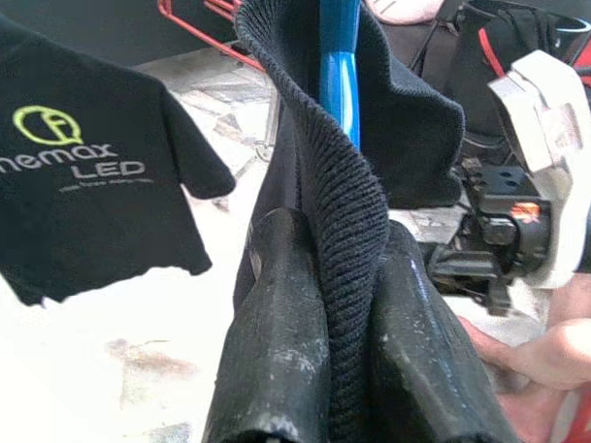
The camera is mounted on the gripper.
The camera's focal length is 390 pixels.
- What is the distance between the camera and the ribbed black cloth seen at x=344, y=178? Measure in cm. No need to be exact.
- Estimated at 6 centimeters.
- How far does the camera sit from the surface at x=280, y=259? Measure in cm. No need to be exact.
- Roughly 7 centimeters.
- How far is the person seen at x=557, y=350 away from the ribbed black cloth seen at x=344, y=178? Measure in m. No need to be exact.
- ~0.78 meters
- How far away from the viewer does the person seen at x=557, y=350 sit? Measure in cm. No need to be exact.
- 66 centimeters, roughly.
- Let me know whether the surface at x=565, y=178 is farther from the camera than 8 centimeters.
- Yes.
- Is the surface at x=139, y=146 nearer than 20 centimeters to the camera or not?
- No.
